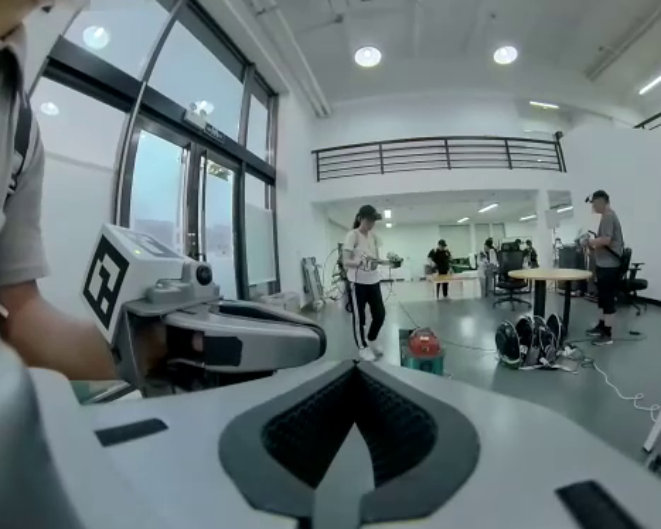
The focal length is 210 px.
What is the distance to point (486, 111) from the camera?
392.2 centimetres

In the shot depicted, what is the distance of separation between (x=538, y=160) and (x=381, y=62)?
14.865 ft

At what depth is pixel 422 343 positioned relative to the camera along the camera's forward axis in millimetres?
1424

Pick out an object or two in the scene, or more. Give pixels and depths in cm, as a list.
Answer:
- vacuum cleaner (422,348): 139.1 cm

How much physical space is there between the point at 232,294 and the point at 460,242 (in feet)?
21.323

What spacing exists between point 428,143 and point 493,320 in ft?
13.726

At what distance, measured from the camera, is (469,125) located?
13.357 ft

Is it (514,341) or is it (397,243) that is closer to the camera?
(514,341)

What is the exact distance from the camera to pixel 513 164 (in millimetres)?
3818

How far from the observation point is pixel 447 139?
4.207 meters

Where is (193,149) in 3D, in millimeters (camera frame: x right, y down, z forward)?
(-1656, -1339, 2154)

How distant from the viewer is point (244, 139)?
3.027 m

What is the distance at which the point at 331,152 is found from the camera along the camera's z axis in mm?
5014

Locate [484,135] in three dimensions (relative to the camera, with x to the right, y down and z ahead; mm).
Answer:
(3750, -3236, 3974)

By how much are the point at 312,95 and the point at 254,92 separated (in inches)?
66.02

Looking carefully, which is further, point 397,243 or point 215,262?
point 397,243

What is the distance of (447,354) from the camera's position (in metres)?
1.978

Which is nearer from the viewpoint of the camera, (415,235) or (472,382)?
(472,382)
